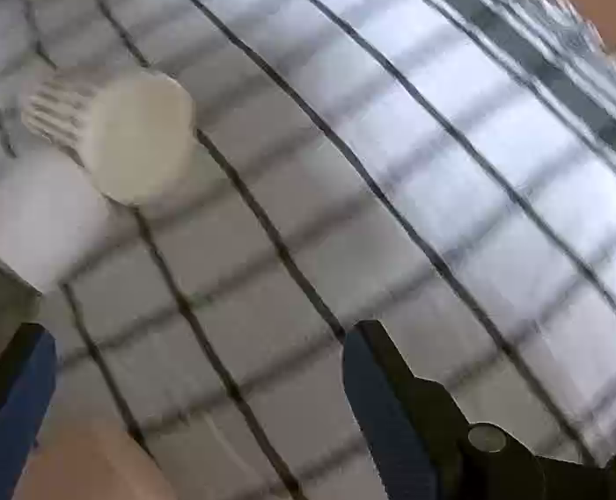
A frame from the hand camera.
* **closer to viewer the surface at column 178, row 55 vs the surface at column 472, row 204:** surface at column 472, row 204
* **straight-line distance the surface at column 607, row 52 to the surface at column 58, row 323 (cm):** 37.6
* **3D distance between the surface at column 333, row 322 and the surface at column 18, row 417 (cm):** 18.9
